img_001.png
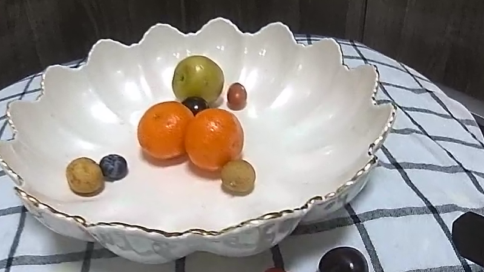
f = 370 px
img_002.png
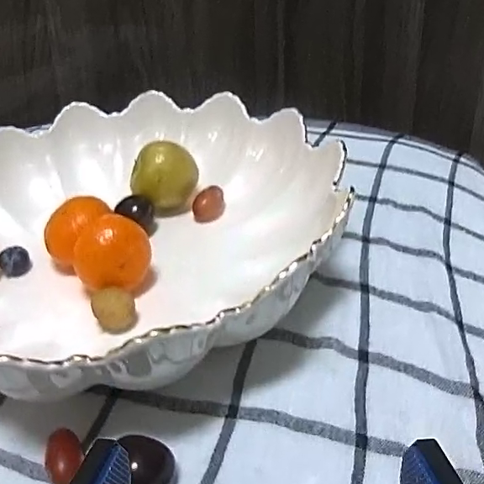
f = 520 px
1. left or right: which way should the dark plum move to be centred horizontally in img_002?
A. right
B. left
A
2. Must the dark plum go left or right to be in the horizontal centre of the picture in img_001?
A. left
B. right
A
